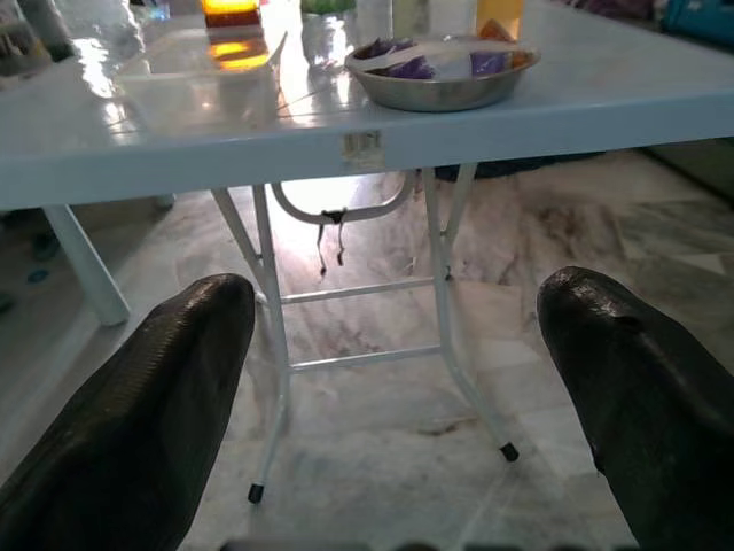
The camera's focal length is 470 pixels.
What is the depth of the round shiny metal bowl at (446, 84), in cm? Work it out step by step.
True size ~ 13.0 cm
Endpoints: (367, 93), (520, 77)
Apparent size = sqrt((520 - 367)**2 + (93 - 77)**2) = 154 px
Distance from the camera = focal length * true size / apparent size = 470 * 13.0 / 154 = 39.7 cm
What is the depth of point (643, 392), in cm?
6.7
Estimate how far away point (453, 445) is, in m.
0.967
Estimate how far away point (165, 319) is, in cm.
7.4
